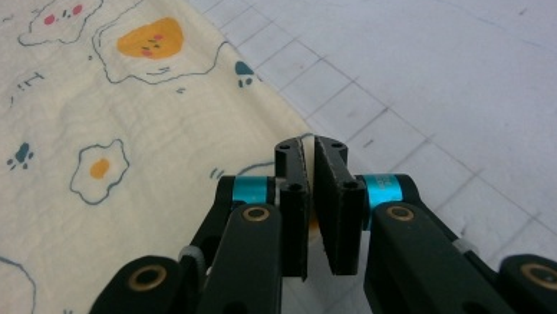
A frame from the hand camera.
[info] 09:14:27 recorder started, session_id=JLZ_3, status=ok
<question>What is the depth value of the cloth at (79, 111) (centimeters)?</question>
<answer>about 16.2 centimeters</answer>
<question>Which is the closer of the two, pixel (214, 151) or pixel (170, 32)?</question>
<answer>pixel (214, 151)</answer>
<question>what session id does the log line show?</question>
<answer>JLZ_3</answer>
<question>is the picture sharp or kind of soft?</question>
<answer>it's a bit soft and grainy, but the main things are still easy to make out.</answer>
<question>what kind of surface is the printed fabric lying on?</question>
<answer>a pale surface with grid lines</answer>
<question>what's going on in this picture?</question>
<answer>a black gripper with shiny blue bands is over a cream cloth printed with cartoon fried eggs and paw prints, next to a pale surface with grid lines.</answer>
